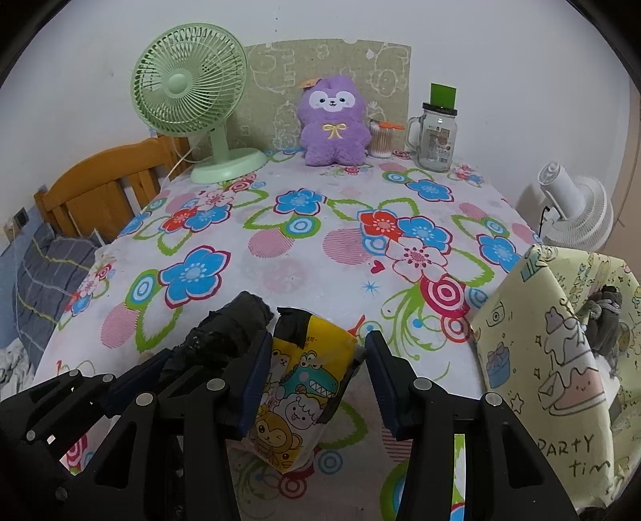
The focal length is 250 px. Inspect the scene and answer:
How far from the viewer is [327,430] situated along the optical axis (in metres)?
0.136

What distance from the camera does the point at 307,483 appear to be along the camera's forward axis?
11.0 centimetres

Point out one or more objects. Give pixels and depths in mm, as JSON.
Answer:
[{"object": "purple plush", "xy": [335, 122], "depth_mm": 401}, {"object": "cartoon packet", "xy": [301, 385], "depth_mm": 98}]

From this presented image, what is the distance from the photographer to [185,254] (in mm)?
270

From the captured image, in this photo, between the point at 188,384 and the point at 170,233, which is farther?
the point at 170,233

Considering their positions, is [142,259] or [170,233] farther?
[170,233]

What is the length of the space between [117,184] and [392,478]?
3.058 feet

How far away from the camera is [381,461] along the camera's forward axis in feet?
0.386

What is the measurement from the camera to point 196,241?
289 millimetres

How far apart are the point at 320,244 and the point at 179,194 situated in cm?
33.0

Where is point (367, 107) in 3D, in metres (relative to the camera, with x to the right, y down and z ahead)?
(0.116, -0.393, 0.474)

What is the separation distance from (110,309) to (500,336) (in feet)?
1.223

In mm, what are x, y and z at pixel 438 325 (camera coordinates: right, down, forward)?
(101, 43, 188)

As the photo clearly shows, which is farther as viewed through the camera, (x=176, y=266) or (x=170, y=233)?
(x=170, y=233)

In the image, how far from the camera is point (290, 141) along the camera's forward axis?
1.784ft

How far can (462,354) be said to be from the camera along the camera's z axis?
0.167 m

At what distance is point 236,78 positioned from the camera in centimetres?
28.4

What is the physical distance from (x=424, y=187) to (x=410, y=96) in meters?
0.282
